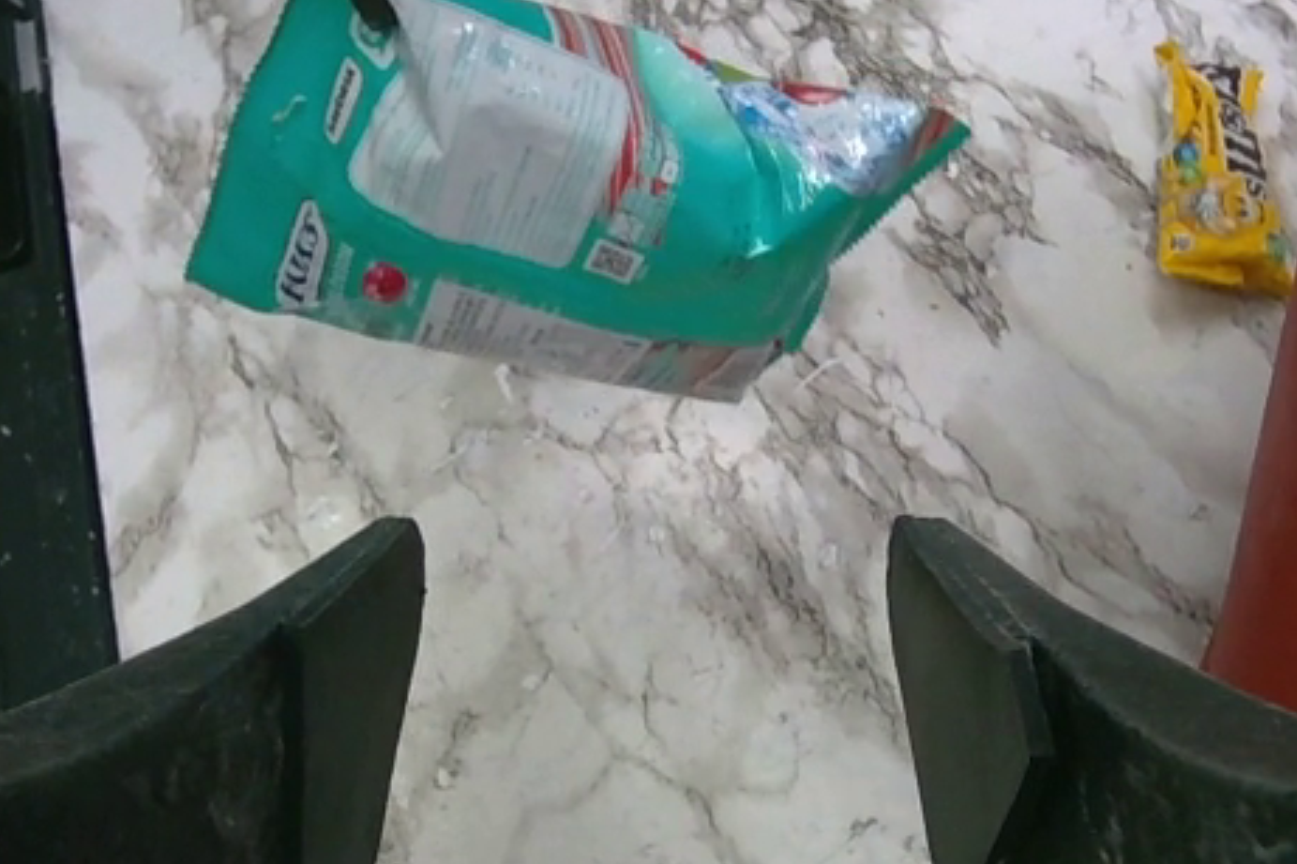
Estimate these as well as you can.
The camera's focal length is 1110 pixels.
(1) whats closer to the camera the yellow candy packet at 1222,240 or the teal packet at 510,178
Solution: the teal packet
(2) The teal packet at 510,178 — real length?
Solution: approximately 147 millimetres
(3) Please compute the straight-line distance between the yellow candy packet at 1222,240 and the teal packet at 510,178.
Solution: approximately 322 millimetres
